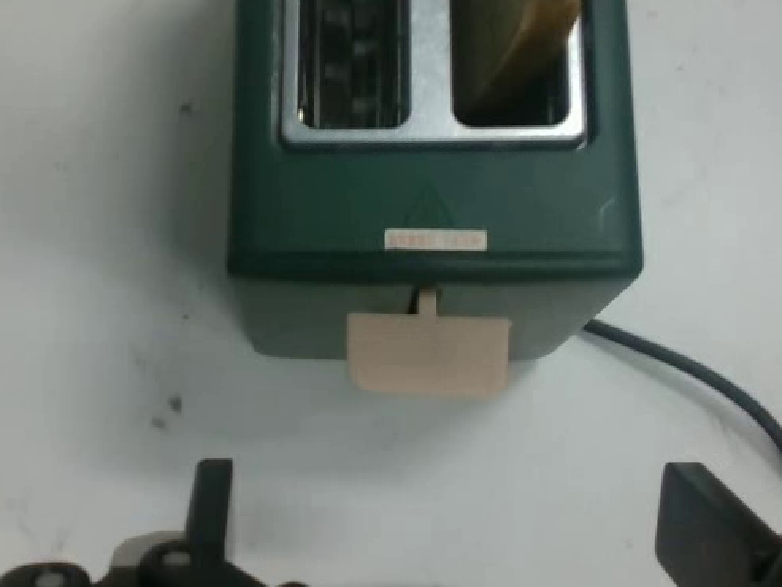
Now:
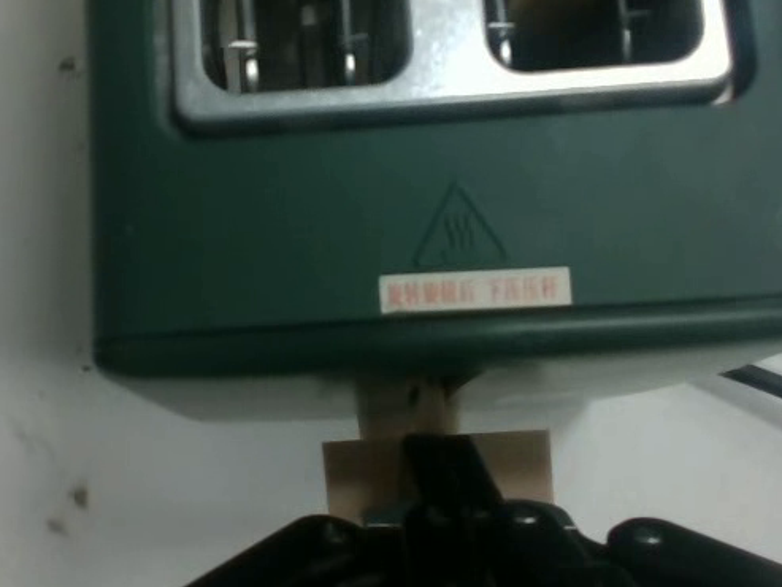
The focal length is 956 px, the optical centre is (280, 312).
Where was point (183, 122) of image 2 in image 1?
[284, 142]
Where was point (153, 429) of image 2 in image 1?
[229, 361]
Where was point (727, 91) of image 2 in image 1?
[583, 143]
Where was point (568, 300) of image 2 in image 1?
[485, 248]
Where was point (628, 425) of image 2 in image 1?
[562, 381]
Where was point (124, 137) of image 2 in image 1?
[253, 148]
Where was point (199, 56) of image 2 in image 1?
[295, 107]
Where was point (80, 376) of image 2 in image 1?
[180, 323]
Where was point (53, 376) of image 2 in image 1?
[162, 321]
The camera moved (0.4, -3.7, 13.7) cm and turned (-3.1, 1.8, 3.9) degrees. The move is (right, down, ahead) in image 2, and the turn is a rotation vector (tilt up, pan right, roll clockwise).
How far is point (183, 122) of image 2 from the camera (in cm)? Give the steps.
Match in image 1: (284, 142)
Lens distortion: small
Corrected for the turn = (284, 142) rotated by (3.1, -1.8, -3.9) degrees = (240, 89)
Parallax in x = 240 - 183 = 57 px
Pixels from centre = 240 - 280 = -40 px
Depth = (focal length × move right - pixels from centre × move ahead) / parallax = (956 × 0.4 - (-40) × 13.7) / 57 = (382.4 - (-548)) / 57 = 930.4 / 57 = 16.3 cm
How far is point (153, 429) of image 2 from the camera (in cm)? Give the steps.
Match in image 1: (229, 361)
Lens distortion: small
Corrected for the turn = (229, 361) rotated by (3.1, -1.8, -3.9) degrees = (201, 314)
Parallax in y = 314 - 429 = -115 px
Pixels from centre = 314 - 312 = 2 px
Depth = (focal length × move down - pixels from centre × move ahead) / parallax = (956 × (-3.7) - 2 × 13.7) / (-115) = (-3537.2 - 27.4) / (-115) = -3564.6 / (-115) = 31.0 cm
